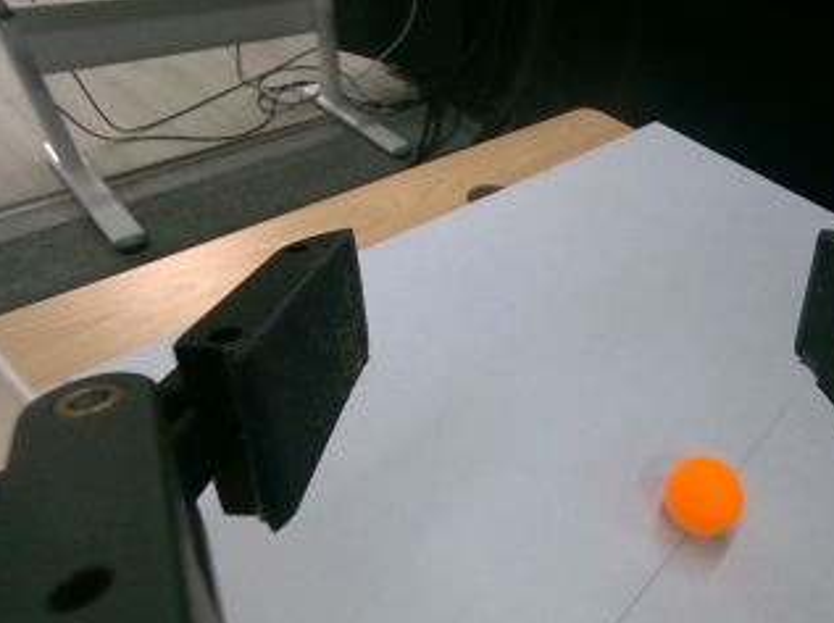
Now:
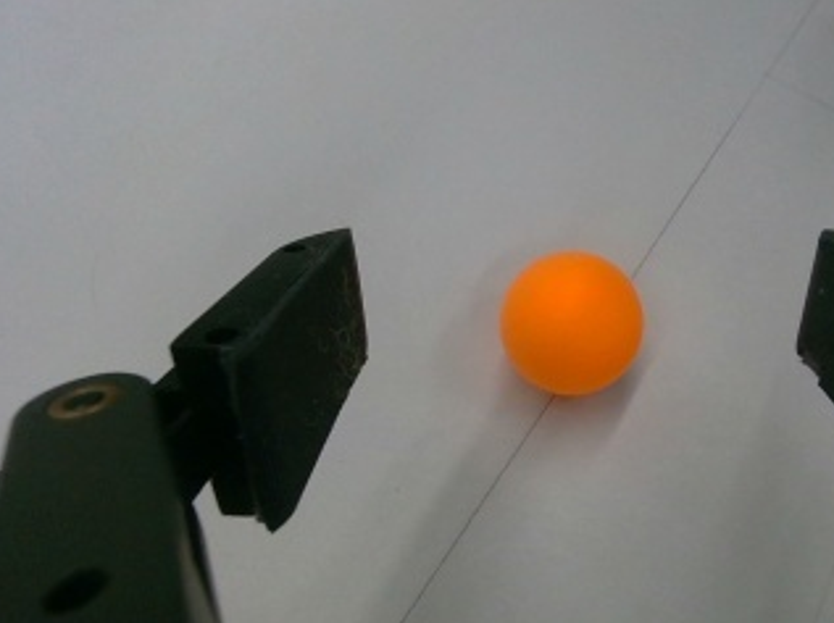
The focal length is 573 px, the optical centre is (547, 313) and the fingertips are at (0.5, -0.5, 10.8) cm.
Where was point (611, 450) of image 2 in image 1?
[720, 573]
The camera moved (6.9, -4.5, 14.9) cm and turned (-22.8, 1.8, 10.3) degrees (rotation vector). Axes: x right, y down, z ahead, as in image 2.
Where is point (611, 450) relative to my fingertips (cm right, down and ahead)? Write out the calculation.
Match in image 1: (720, 573)
Lens distortion: small
Without the rotation = (720, 573) rotated by (22.8, -1.8, -10.3) degrees = (708, 300)
Shift in y = 300 - 450 = -150 px
Pixels from centre = 300 - 313 = -13 px
Depth = (focal length * move down - pixels from centre * move ahead) / shift = (573 * (-4.5) - (-13) * 14.9) / (-150) = (-2578.5 - (-193.7)) / (-150) = -2384.8 / (-150) = 15.9 cm
Right of the camera = (x - centre x) * depth / focal length = (611 - 547) * 15.9 / 573 = 1.8 cm
Down from the camera = (y - centre y) * depth / focal length = (450 - 313) * 15.9 / 573 = 3.8 cm
From the fingertips = (right, down, depth) - fingertips = (1.8, 3.8, 15.9) - (0.5, -0.5, 10.8) = (1.3, 4.3, 5.1) cm
Would closing now pinch that exact spot? no
